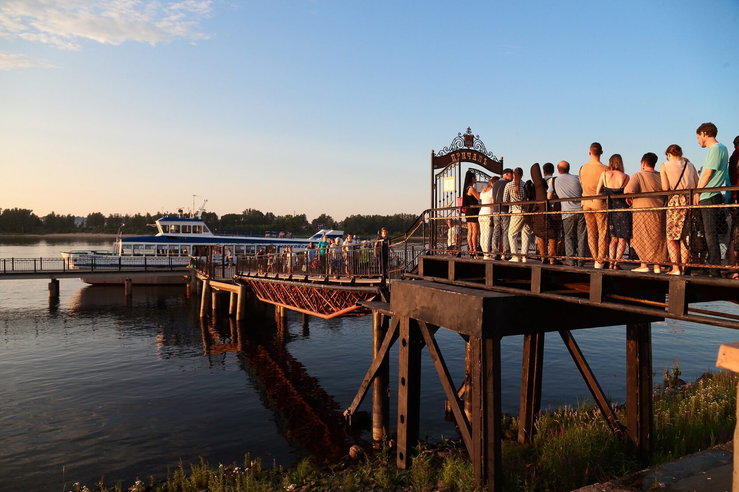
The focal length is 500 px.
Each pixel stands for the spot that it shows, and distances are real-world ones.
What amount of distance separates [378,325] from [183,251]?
40.0 meters

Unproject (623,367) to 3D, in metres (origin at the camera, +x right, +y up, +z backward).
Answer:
(10.40, -4.97, -20.66)

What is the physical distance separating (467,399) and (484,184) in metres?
5.27

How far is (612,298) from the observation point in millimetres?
6887

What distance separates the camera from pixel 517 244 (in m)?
10.2

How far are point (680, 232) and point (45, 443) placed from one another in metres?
15.4

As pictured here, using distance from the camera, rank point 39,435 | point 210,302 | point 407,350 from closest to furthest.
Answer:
point 407,350
point 39,435
point 210,302

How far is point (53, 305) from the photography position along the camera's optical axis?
39312 millimetres

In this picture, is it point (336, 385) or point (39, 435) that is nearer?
point (39, 435)

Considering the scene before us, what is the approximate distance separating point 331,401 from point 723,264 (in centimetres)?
1295

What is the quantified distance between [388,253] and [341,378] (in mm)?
6523

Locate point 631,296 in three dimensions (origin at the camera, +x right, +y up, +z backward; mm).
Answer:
(3877, -747, -7465)

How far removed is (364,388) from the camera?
12016mm

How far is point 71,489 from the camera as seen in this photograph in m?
10.8

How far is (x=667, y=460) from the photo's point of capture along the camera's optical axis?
9.34 m

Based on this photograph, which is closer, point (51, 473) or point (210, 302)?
point (51, 473)

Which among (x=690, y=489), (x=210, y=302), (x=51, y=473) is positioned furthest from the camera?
(x=210, y=302)

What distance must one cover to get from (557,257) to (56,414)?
15.9 m

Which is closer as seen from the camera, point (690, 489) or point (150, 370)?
point (690, 489)

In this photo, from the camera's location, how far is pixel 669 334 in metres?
27.2

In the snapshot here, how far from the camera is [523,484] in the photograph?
8.82 meters

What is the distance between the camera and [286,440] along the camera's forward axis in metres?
13.7

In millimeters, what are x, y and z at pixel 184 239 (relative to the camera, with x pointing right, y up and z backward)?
(-17959, 664, -49000)
